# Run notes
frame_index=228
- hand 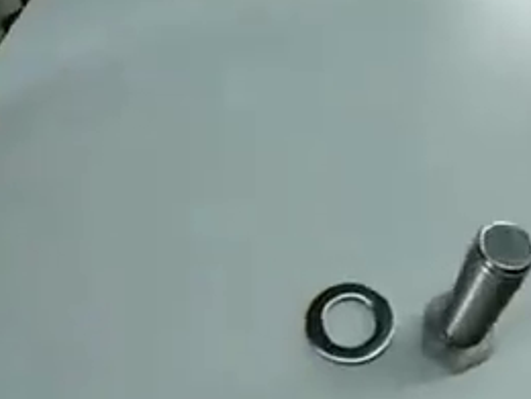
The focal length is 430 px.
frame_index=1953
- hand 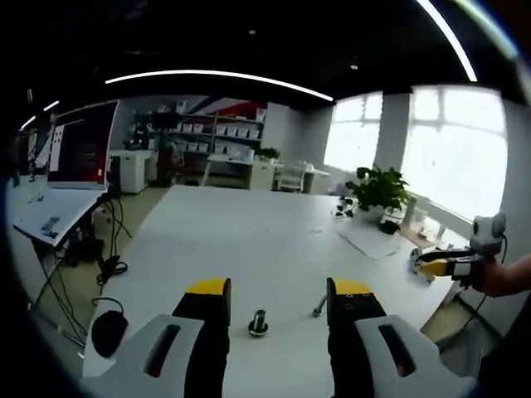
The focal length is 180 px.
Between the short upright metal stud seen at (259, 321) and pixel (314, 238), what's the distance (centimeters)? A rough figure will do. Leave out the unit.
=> 48
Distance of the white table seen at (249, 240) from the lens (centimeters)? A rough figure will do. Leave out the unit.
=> 59
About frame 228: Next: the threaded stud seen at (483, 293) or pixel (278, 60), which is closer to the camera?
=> threaded stud seen at (483, 293)
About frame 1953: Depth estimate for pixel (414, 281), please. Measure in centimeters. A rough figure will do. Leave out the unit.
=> 44
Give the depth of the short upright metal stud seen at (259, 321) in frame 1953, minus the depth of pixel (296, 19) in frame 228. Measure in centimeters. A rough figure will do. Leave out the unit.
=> -11
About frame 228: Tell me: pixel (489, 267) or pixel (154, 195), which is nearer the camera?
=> pixel (489, 267)
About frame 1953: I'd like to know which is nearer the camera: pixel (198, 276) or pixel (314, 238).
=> pixel (198, 276)
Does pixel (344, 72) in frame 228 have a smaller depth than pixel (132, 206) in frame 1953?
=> Yes.
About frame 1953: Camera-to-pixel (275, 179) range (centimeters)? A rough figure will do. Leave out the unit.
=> 333
